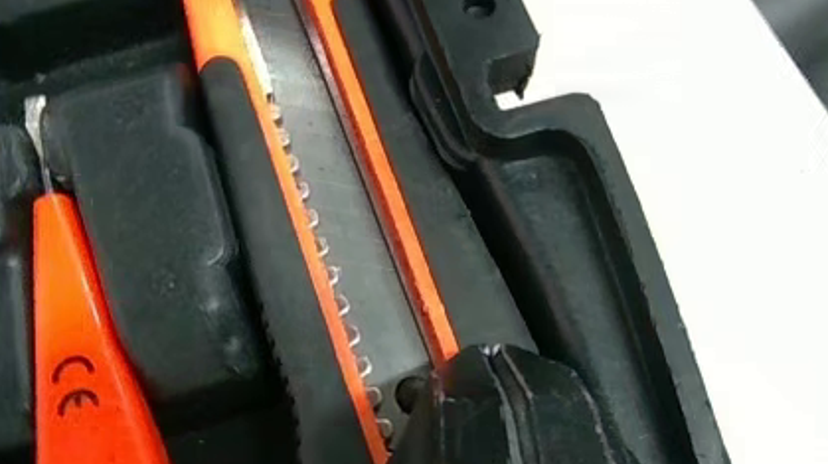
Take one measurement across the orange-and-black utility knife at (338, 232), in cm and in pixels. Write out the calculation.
Physical size ≈ 3.0 cm
Edge pixels: (245, 255), (462, 204)
Size in pixels = sqrt((462 - 245)^2 + (255 - 204)^2) = 223 px
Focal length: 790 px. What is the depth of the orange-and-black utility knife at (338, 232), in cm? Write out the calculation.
Depth = focal length * physical size / size in pixels = 790 * 3.0 / 223 = 10.6 cm
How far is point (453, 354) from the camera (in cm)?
10.1
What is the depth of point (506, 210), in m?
0.104
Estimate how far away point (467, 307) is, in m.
0.104
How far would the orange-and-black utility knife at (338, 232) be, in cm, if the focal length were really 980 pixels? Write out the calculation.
Depth = focal length * physical size / size in pixels = 980 * 3.0 / 223 = 13.2 cm
